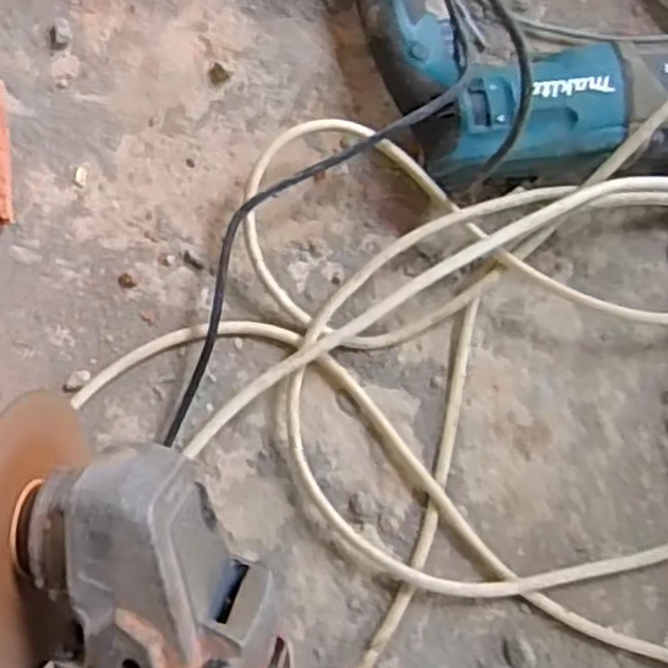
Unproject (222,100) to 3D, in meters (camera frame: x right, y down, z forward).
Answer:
(-0.084, -0.174, 0.616)

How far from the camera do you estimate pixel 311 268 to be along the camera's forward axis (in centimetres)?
62.6

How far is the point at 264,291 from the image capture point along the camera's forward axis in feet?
2.00

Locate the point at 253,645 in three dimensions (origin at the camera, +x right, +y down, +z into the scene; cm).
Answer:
(-2.6, 9.4, 28.1)

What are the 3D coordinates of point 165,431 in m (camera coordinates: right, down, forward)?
(-0.114, 0.064, 0.580)

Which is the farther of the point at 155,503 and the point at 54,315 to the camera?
the point at 54,315

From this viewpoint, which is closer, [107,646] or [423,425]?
[107,646]

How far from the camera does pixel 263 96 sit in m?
0.62

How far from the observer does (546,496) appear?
648 millimetres

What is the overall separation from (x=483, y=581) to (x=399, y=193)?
0.27 m

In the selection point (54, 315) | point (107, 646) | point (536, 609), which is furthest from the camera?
point (536, 609)

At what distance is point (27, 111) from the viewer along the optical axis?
1.915 feet

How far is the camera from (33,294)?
57.4 cm

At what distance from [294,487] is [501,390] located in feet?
0.54

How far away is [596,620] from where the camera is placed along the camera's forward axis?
65.5 cm

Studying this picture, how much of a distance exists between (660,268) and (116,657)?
0.54m

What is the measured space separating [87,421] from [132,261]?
4.46 inches

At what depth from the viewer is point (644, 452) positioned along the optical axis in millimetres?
668

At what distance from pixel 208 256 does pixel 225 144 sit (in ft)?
0.28

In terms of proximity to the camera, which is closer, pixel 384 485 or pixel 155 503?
pixel 155 503

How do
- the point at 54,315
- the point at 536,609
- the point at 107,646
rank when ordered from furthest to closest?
the point at 536,609 > the point at 54,315 > the point at 107,646

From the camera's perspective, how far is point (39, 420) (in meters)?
0.30

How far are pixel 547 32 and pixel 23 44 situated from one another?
405 millimetres
